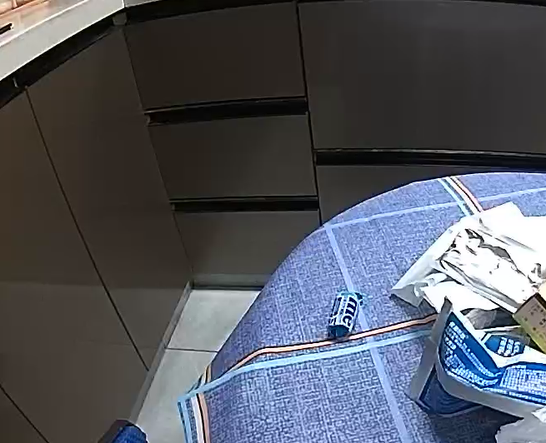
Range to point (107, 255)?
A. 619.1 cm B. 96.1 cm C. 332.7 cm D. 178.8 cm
B.
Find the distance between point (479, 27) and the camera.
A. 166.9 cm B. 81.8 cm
B.
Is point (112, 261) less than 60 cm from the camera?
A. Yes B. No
B.
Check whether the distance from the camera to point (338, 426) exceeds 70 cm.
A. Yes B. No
B.
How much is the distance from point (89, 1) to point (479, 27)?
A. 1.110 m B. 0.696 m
B.
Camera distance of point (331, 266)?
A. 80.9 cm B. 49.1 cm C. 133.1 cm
B.
